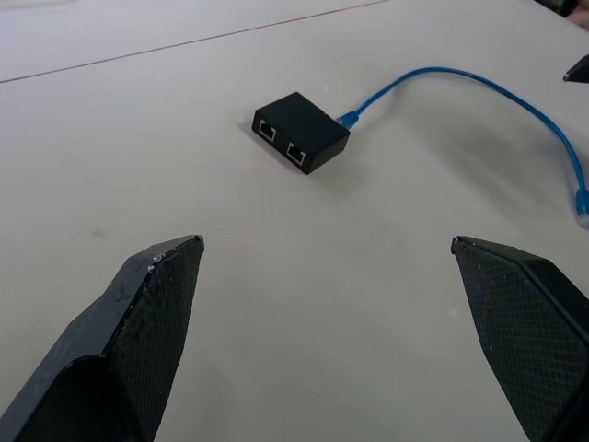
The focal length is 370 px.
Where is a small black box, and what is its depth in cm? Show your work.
Position in the image: (291, 123)
Opposite edges: (269, 105), (333, 157)
Size in pixels = √((333 − 269)² + (157 − 105)²) = 82 px
Actual size ≈ 5.4 cm
Distance from the camera = focal length × actual size / size in pixels = 370 × 5.4 / 82 = 24.4 cm
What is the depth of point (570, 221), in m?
0.27
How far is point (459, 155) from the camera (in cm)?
28.0
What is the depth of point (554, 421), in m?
0.06
